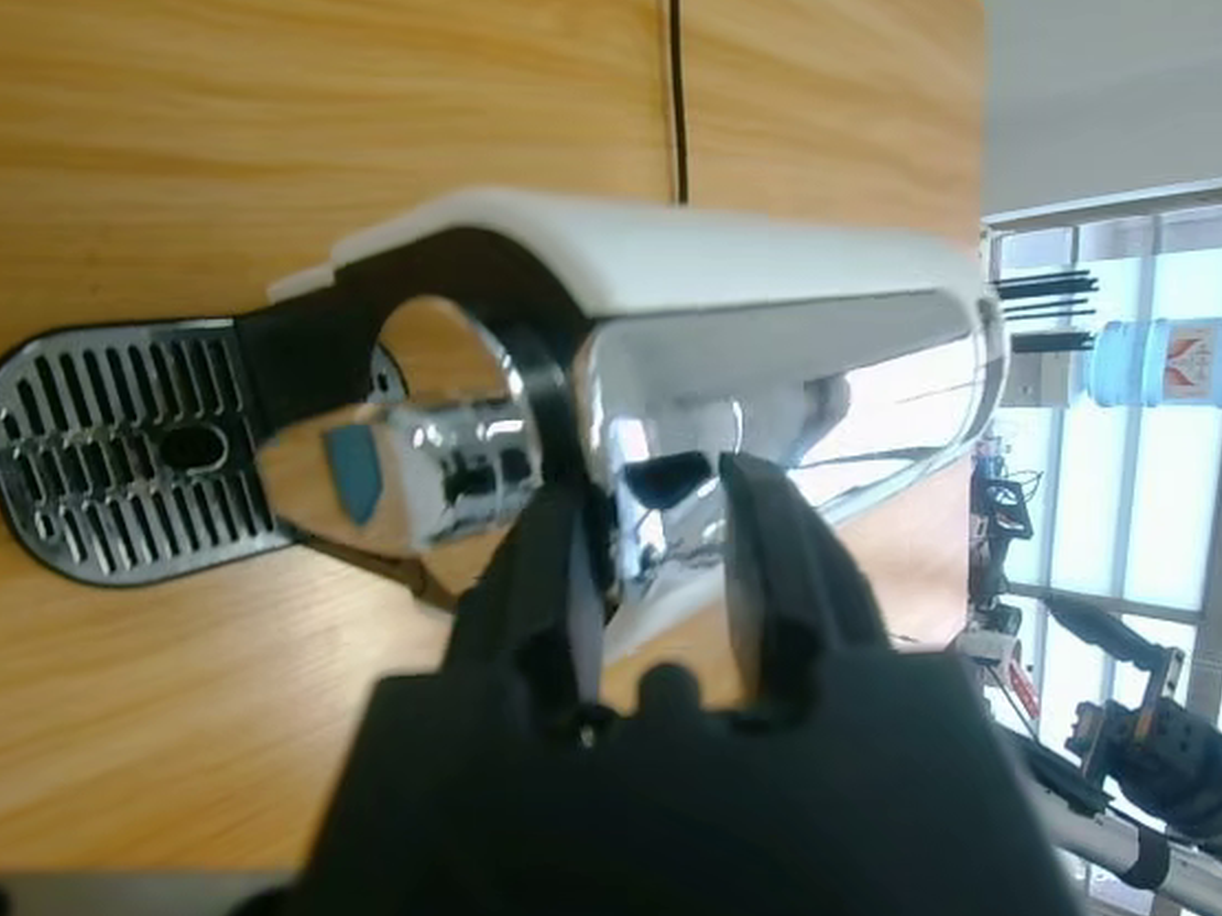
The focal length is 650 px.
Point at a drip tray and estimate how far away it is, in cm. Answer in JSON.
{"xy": [115, 430], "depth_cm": 20.6}
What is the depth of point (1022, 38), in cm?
176.2
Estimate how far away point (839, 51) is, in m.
0.536
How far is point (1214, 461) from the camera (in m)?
1.968
